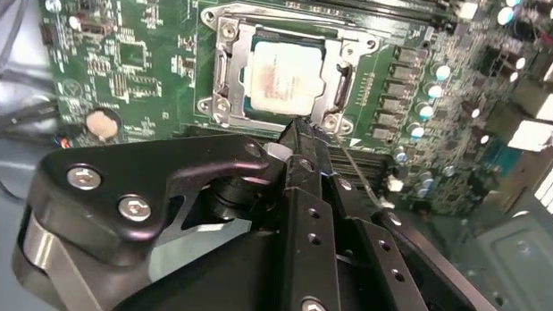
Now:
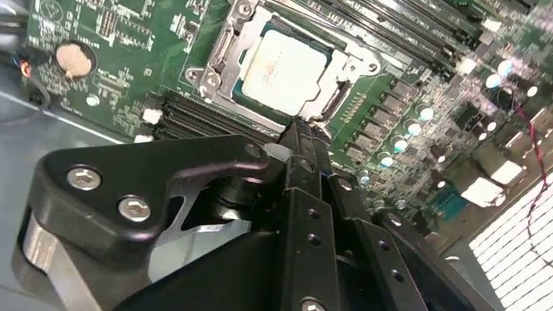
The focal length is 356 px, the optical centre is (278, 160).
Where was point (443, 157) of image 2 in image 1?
[477, 111]
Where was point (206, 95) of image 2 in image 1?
[222, 120]
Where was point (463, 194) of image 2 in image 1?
[509, 144]
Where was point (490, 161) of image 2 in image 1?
[530, 100]
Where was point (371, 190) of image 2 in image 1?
[412, 165]
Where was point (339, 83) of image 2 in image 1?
[341, 70]
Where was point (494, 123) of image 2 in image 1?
[523, 59]
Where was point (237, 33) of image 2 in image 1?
[229, 55]
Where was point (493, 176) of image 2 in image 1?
[539, 115]
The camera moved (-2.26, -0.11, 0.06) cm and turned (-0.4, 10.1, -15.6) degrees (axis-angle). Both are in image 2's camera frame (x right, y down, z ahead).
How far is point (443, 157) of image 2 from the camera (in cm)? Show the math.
In image 1: (477, 111)
Lens distortion: small
Corrected for the turn = (477, 111) rotated by (0.4, -10.1, 15.6) degrees = (408, 155)
Parallax in x = 408 - 443 = -35 px
Pixels from centre = 408 - 278 = 130 px
Depth = (focal length · move right - pixels from centre · move ahead) / parallax = (356 · (-2.26) - 130 · 0.06) / (-35) = (-804.56 - 7.8) / (-35) = -812.36 / (-35) = 23.2 cm
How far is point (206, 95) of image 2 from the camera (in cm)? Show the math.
In image 1: (222, 120)
Lens distortion: small
Corrected for the turn = (222, 120) rotated by (0.4, -10.1, 15.6) degrees = (170, 93)
Parallax in x = 170 - 206 = -36 px
Pixels from centre = 170 - 278 = -108 px
Depth = (focal length · move right - pixels from centre · move ahead) / parallax = (356 · (-2.26) - (-108) · 0.06) / (-36) = (-804.56 - (-6.48)) / (-36) = -798.08 / (-36) = 22.2 cm
